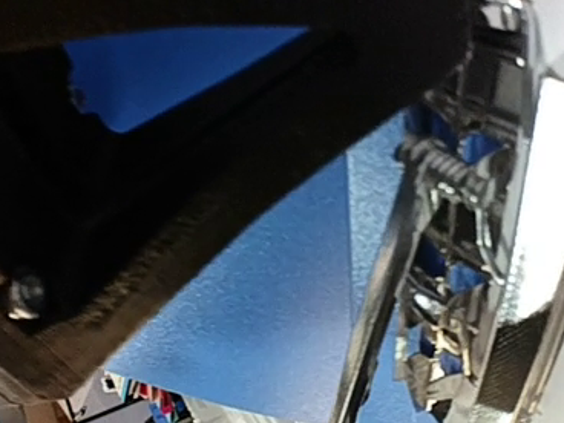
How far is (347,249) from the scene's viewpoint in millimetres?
101

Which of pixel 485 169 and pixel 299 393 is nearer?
pixel 485 169

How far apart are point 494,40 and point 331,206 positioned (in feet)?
0.150

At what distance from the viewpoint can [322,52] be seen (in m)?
0.059

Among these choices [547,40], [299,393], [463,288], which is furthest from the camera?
[299,393]

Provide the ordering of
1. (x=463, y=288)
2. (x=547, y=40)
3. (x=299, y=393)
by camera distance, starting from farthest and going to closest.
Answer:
1. (x=299, y=393)
2. (x=463, y=288)
3. (x=547, y=40)

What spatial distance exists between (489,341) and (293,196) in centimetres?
4.3

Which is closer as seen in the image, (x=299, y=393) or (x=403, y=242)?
(x=403, y=242)

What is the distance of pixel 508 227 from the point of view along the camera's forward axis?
0.222 ft

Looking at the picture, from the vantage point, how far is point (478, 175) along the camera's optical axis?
0.226 feet

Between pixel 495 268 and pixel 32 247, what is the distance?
0.212 feet

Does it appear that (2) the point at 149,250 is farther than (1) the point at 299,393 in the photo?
No

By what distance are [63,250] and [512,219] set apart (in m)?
0.062

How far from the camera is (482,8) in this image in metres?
0.059

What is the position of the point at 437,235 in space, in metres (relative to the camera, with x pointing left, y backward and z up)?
(-0.025, -0.080, -0.004)

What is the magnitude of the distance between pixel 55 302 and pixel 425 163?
5.6 cm

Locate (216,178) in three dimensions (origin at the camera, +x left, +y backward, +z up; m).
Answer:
(0.008, -0.061, 0.004)

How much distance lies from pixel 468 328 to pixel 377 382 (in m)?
0.043

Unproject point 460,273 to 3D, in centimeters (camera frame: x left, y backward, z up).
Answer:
(-2.8, -8.0, -1.0)

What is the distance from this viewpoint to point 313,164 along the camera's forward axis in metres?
0.063

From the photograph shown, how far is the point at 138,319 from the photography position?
6.8 centimetres

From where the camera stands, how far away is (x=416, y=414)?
0.114 meters

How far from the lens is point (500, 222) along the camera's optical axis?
6.9 centimetres
